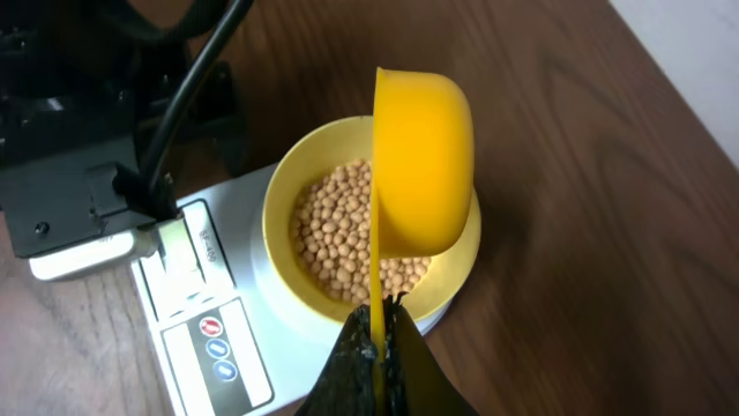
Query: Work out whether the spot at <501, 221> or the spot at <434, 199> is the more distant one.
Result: spot at <501, 221>
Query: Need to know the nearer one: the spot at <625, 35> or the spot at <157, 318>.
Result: spot at <157, 318>
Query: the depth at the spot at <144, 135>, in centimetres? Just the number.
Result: 17.7
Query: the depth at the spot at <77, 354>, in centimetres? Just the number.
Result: 24.6
